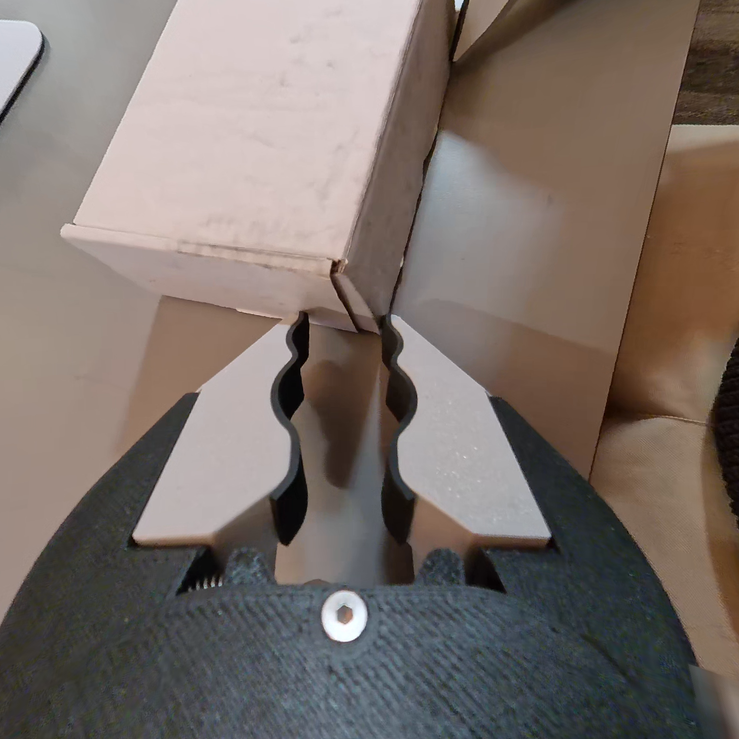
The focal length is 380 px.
Give the depth of the spot at pixel (441, 106) relative to the camera. -> 0.179 meters
hey which is further back, the spot at pixel (246, 414) or the grey table @ (18, 343) -> the grey table @ (18, 343)
Which of the closed white mailer box @ (270, 97) and the spot at pixel (518, 155) is at the greater distance from the camera? -> the spot at pixel (518, 155)
